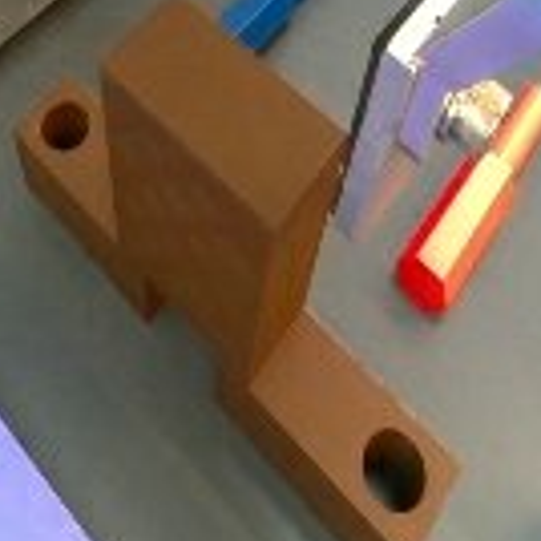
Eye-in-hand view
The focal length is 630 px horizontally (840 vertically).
measured distance the surface at (82, 373) to the surface at (389, 147) (cm)	15
camera-to-surface at (438, 385) distance (cm)	25
closest between the surface at (389, 147) and the surface at (349, 304)	surface at (389, 147)
the surface at (82, 373) camera range (cm)	23
depth reading for the surface at (474, 248) (cm)	26
depth at the surface at (292, 401) (cm)	21
